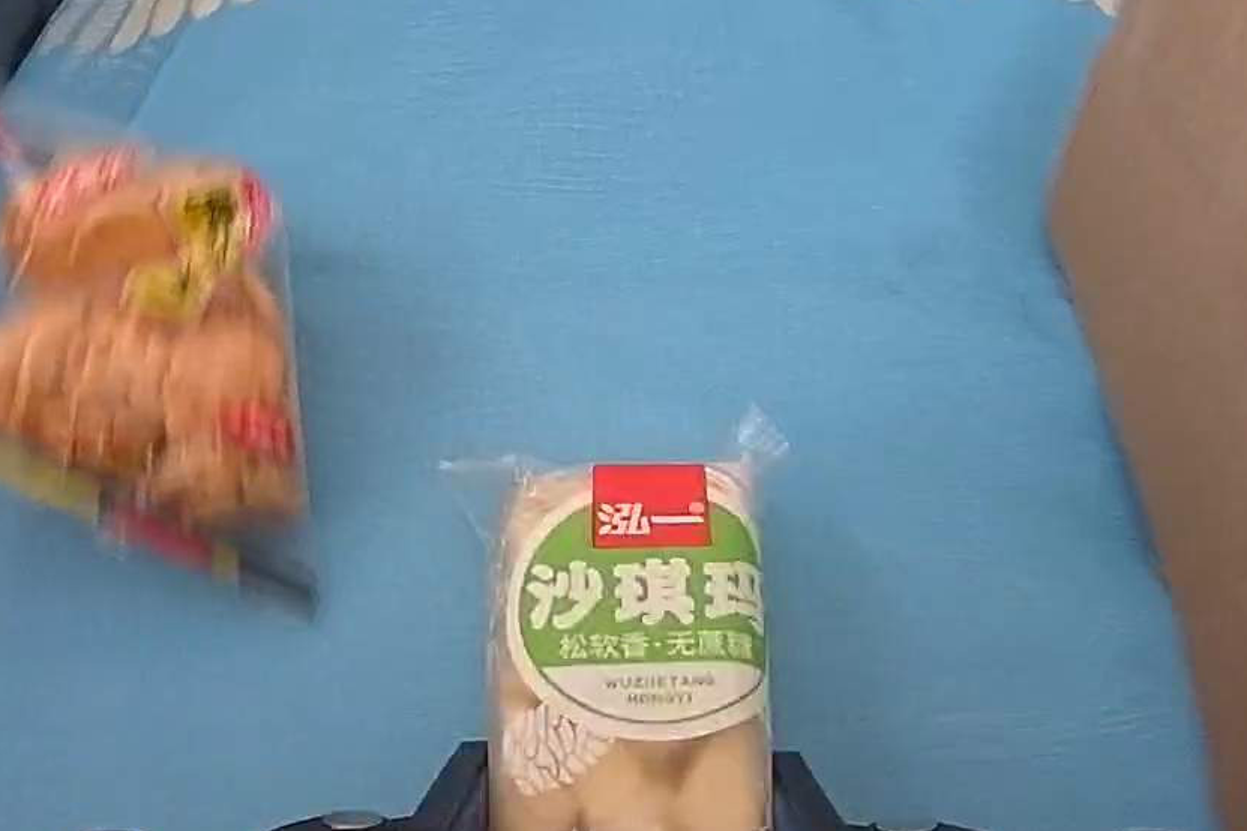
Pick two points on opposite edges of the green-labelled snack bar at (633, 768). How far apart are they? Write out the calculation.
Real size ≈ 3.2 cm
Edge pixels: (491, 776), (769, 762)
Size in pixels = √((769 - 491)² + (776 - 762)²) = 278 px
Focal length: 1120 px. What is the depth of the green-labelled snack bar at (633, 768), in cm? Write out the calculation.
Depth = focal length · real size / size in pixels = 1120 · 3.2 / 278 = 12.9 cm
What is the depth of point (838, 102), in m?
0.258
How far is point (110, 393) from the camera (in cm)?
17.3
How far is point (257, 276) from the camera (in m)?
0.182
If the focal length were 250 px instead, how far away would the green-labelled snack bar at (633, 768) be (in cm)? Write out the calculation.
Depth = focal length · real size / size in pixels = 250 · 3.2 / 278 = 2.9 cm
